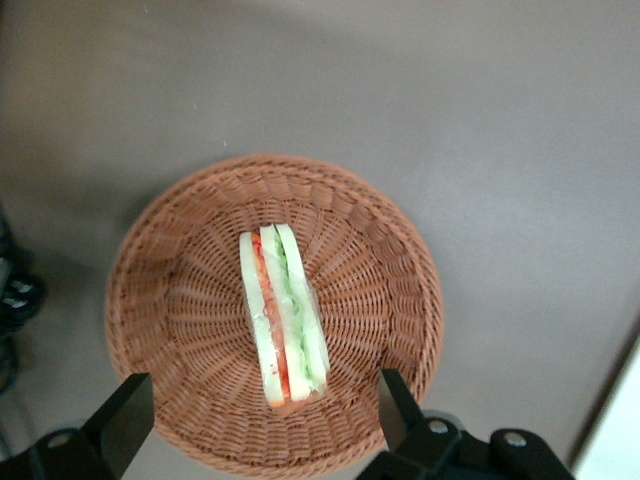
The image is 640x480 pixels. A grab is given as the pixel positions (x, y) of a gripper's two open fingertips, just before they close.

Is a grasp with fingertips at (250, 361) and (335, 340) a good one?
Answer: Yes

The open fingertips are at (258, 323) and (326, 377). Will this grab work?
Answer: No

